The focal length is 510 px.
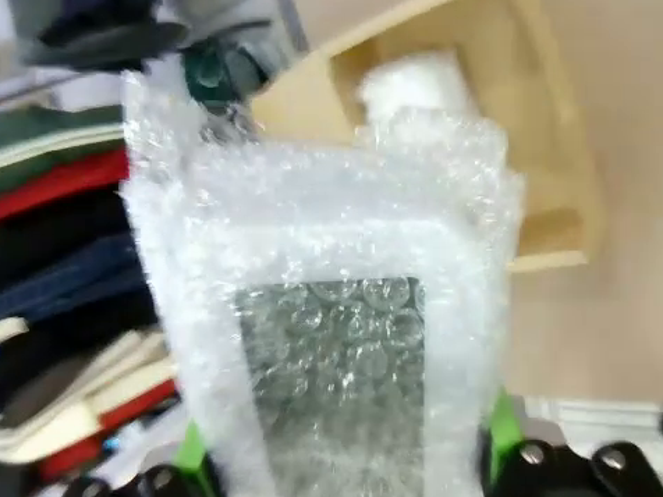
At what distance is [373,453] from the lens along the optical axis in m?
0.12

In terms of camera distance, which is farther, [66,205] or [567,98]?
[66,205]

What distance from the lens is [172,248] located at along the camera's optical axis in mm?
100

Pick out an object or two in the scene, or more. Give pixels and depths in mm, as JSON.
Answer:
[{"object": "box", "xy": [550, 170], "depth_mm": 441}, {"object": "wrapped clock", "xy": [334, 391], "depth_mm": 110}]

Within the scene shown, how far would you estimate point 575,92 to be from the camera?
1.291 ft

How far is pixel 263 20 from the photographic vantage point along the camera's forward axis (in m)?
1.71

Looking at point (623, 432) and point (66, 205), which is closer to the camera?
point (623, 432)

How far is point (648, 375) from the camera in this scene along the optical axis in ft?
1.50

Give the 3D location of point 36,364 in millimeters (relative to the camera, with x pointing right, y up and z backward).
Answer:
(-789, -308, -1173)

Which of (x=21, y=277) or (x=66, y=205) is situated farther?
(x=66, y=205)

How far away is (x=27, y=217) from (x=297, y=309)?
4.272 feet

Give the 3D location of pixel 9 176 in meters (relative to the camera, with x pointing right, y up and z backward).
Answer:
(-0.783, 0.174, -1.047)

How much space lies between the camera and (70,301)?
1.21 metres

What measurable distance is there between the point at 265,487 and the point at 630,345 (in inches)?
18.64

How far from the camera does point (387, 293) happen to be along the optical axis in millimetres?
100

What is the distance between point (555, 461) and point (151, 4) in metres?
1.83

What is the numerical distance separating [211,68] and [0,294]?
3.467 ft

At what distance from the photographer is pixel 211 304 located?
102 mm
